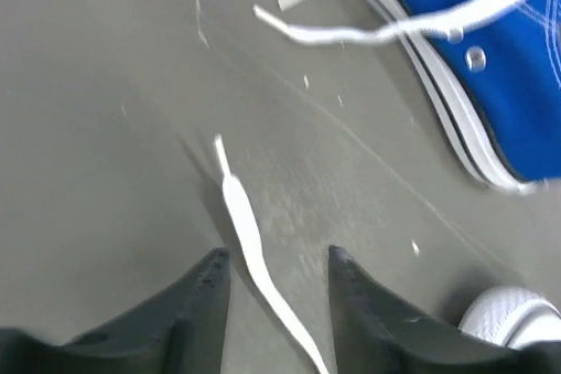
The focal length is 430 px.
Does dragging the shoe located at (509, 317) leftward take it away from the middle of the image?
no
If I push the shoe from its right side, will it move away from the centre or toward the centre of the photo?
toward the centre
